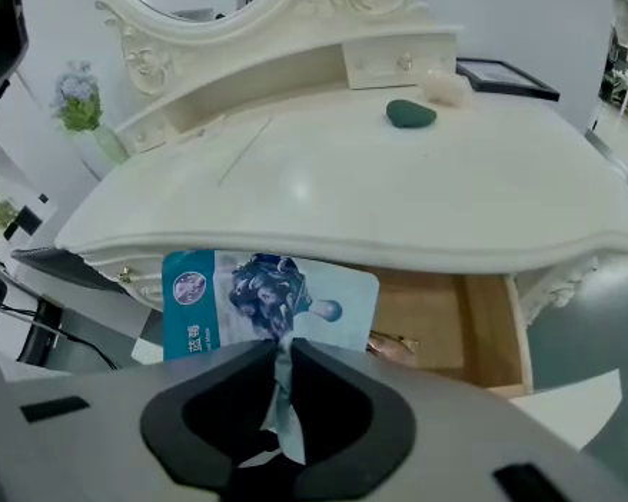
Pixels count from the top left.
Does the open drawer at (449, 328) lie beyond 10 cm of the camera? Yes.
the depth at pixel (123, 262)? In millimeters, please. Maybe 295 mm.
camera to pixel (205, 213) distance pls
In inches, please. Maybe 7.5 in.
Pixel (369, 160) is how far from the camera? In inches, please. Somewhere near 7.1 in.
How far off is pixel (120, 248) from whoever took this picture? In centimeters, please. About 23.4 cm.
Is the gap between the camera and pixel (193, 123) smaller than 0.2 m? No.
